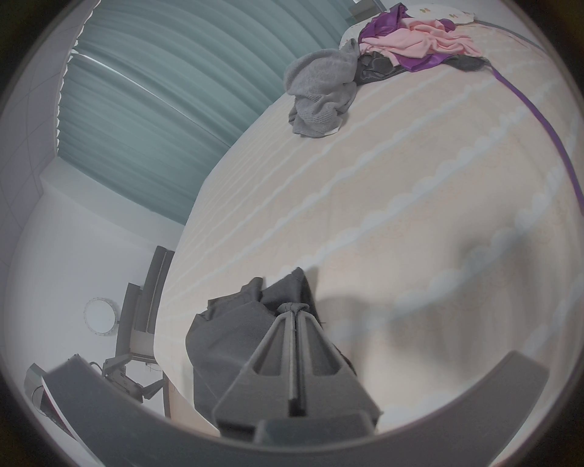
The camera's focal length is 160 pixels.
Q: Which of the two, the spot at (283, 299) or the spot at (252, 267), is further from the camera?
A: the spot at (252, 267)
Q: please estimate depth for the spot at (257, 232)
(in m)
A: 0.262 m
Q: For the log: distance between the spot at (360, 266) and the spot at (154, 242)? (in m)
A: 2.649 m
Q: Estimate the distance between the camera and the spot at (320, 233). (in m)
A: 0.172 m
